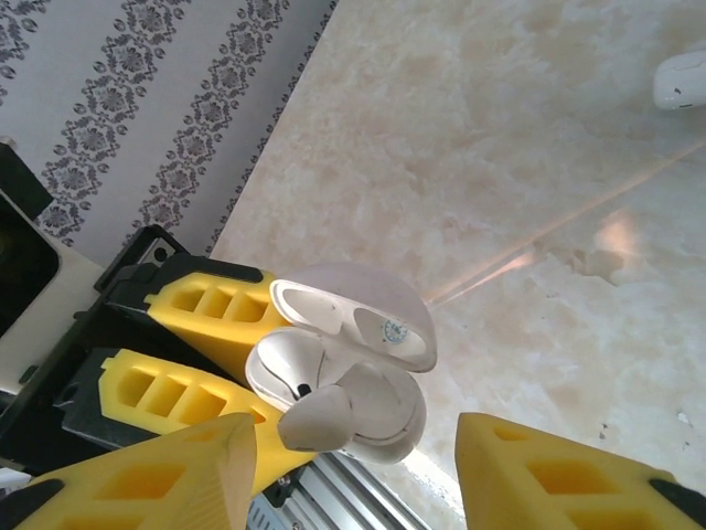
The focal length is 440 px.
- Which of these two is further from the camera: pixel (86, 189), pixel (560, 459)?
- pixel (86, 189)
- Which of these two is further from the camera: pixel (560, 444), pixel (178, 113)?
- pixel (178, 113)
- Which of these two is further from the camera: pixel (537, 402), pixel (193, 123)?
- pixel (193, 123)
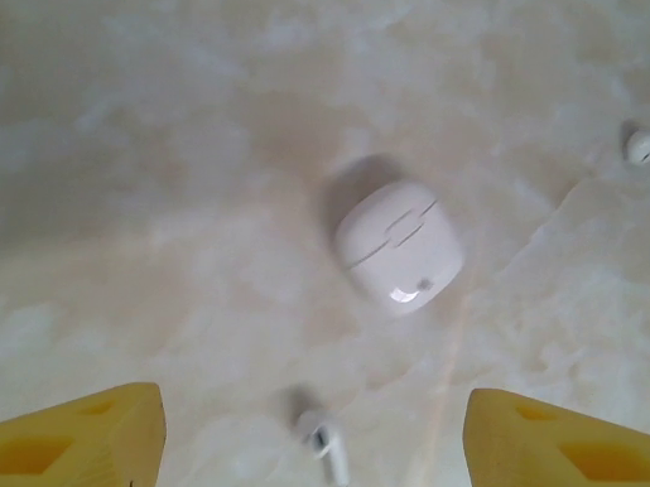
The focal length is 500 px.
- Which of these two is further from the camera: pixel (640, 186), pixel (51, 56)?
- pixel (640, 186)
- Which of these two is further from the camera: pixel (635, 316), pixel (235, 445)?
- pixel (635, 316)
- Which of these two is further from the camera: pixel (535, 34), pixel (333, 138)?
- pixel (535, 34)
